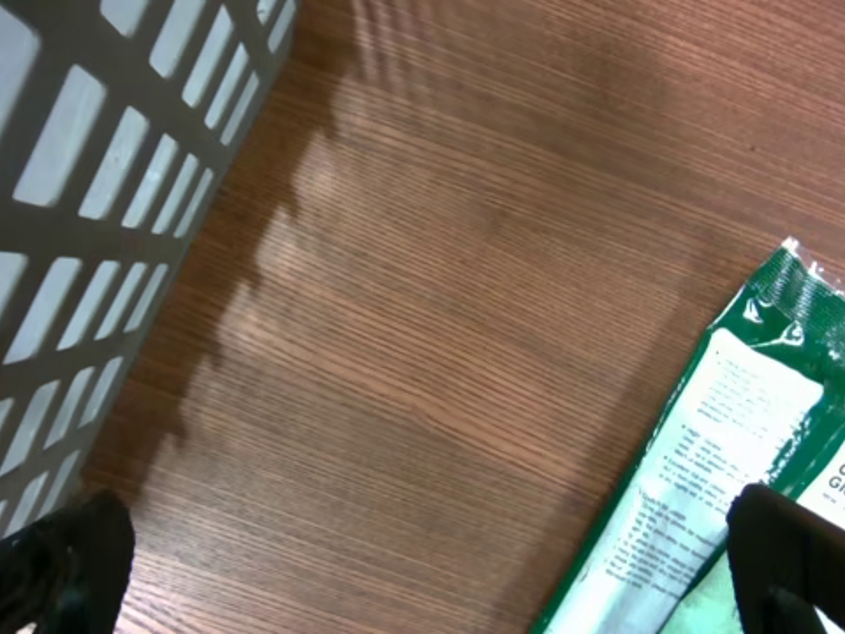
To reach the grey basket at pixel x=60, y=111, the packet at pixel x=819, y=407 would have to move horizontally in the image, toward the left.
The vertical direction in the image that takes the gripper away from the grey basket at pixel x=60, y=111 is down.
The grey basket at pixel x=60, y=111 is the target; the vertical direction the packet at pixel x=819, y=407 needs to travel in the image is up.
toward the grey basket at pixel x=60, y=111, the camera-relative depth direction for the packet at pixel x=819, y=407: closer
